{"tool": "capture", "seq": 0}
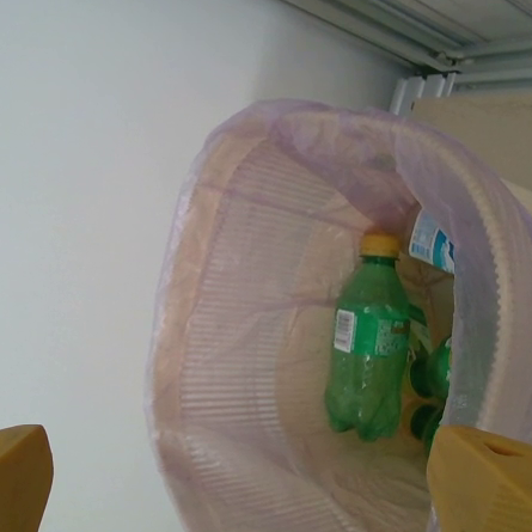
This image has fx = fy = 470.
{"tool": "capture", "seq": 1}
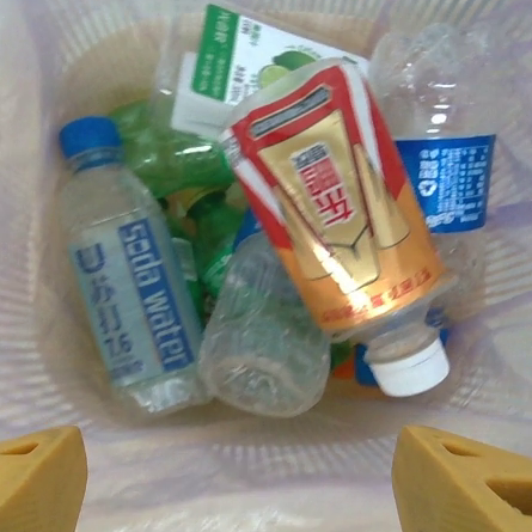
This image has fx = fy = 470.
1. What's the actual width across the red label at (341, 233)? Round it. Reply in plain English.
In reality, the red label at (341, 233) is 6cm wide.
